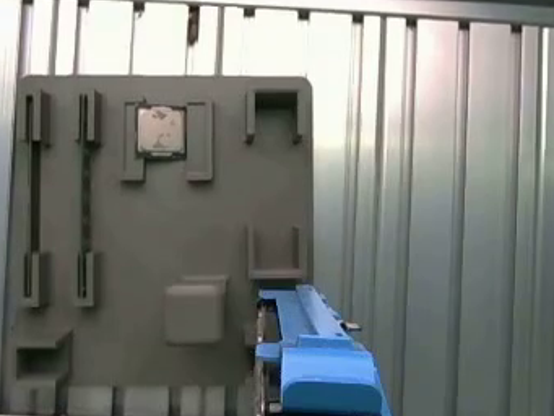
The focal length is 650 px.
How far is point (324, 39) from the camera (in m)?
0.466
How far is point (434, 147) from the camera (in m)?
0.467
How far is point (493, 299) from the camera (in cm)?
46.4
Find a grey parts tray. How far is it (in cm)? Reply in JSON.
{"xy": [163, 189], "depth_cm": 44.7}
